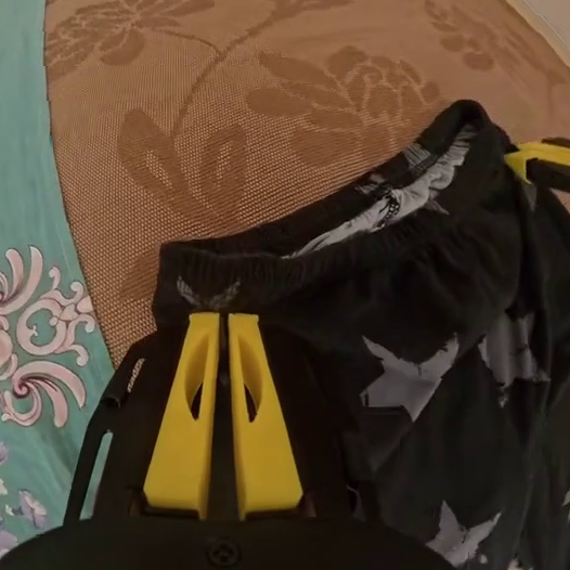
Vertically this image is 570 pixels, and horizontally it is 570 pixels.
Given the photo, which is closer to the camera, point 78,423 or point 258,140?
point 78,423

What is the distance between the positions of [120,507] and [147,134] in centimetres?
23.0

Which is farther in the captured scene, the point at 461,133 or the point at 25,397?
the point at 461,133

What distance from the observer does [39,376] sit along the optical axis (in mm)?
149

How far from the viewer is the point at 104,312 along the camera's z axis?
169mm

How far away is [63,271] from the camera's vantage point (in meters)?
0.167

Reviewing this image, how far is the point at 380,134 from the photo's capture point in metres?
0.233

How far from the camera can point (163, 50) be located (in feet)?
0.718

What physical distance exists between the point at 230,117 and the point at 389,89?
0.153m

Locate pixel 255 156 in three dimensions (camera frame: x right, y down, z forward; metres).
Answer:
(-0.019, -0.092, 0.209)

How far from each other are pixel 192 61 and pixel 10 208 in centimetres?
19.4

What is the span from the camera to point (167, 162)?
19.6 centimetres

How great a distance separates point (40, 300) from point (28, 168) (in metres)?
0.110

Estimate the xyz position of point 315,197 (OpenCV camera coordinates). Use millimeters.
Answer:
(22, -61, 210)

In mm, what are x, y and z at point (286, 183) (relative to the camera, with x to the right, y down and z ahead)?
(2, -70, 208)

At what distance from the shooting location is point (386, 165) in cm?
22.6

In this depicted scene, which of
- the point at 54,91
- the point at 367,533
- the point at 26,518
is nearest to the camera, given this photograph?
the point at 367,533

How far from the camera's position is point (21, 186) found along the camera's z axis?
6.67 inches

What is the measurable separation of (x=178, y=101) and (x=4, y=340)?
22.1 centimetres

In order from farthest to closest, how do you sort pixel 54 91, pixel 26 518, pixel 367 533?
pixel 54 91
pixel 26 518
pixel 367 533

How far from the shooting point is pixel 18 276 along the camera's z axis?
0.158 meters

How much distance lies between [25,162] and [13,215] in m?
0.048

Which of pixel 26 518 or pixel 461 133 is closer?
pixel 26 518
